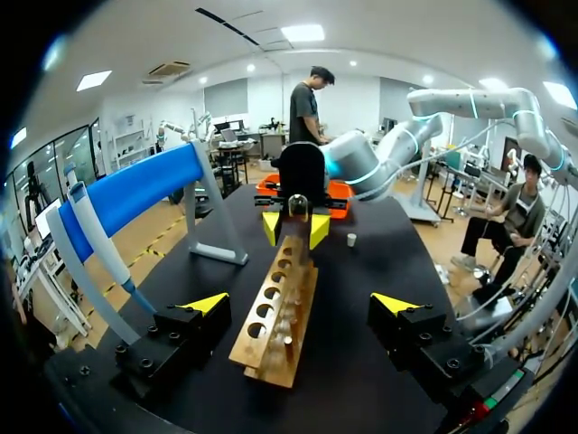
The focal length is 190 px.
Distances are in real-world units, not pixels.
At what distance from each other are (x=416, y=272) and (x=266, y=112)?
5.615 metres

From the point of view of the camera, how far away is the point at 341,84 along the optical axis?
13.103ft

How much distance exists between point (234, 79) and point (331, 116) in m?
3.054

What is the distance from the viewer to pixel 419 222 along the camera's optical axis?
2050mm

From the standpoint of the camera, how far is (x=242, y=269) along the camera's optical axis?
39.8 cm

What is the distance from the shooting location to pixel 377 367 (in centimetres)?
21.0

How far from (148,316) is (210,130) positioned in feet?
10.619

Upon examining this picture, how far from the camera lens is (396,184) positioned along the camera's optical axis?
327.3cm

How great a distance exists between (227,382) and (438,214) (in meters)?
2.898

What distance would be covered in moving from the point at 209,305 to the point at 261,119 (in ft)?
18.998

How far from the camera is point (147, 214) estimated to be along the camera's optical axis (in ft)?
7.564

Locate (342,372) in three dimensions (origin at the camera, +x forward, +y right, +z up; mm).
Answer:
(211, 64, -210)

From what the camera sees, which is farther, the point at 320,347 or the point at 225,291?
the point at 225,291

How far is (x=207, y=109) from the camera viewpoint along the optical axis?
4.849 metres

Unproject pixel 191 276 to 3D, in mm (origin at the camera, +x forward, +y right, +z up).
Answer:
(370, -239, -111)

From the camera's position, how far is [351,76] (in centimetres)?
380.9

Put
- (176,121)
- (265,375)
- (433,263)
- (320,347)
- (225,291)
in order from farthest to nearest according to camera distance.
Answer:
1. (176,121)
2. (433,263)
3. (225,291)
4. (320,347)
5. (265,375)

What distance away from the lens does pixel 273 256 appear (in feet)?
1.431

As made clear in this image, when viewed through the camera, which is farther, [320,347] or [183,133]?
[183,133]

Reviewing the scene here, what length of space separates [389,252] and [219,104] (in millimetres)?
6376

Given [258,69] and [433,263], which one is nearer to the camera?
[433,263]

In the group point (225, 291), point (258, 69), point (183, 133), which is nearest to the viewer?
point (225, 291)

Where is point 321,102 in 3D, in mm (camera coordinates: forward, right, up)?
(4364, 610, 3322)
